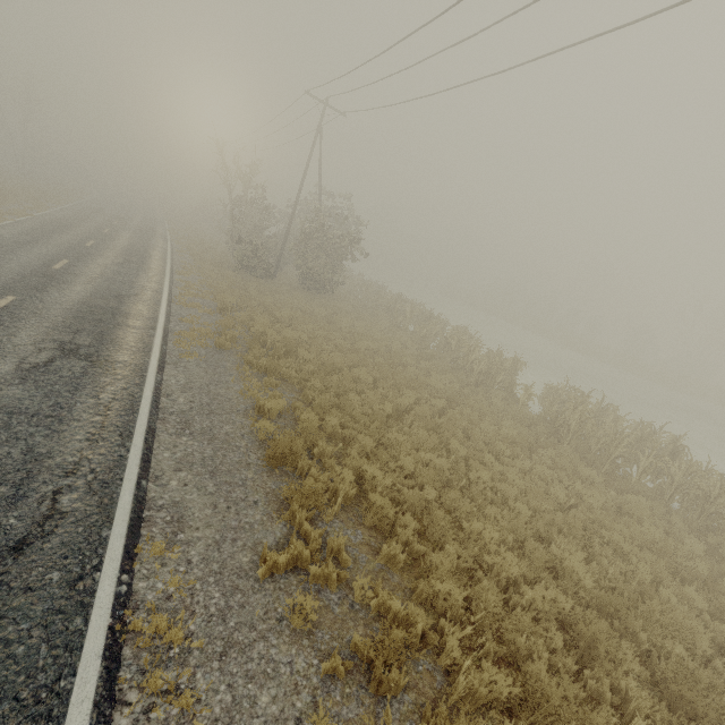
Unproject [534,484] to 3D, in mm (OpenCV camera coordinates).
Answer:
(4442, 3152, 9383)

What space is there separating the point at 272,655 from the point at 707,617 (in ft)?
23.2

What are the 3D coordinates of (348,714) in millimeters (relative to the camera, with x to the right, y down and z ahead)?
(-147, 3652, 3764)

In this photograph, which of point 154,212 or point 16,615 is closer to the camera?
point 16,615

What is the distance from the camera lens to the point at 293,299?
20.6 metres

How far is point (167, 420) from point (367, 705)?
5864 mm

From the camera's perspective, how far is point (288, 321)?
54.2ft

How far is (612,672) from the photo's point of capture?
506 centimetres

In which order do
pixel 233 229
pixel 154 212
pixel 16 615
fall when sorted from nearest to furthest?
pixel 16 615 < pixel 233 229 < pixel 154 212

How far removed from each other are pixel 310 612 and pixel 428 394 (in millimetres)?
9585

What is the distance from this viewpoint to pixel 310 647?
4.25 meters

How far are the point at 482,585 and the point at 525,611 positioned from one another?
0.65 metres

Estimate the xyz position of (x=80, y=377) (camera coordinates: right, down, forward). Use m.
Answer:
(-5.84, 0.32, 7.52)

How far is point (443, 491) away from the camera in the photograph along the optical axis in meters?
7.82

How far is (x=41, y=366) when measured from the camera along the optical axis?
24.3ft

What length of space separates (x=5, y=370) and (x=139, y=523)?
4685mm

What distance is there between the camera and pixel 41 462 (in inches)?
207

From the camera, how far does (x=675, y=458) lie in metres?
12.1

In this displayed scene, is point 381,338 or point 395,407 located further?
point 381,338

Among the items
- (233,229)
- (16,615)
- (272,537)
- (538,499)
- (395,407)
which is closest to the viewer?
(16,615)

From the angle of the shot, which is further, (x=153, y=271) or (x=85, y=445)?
(x=153, y=271)
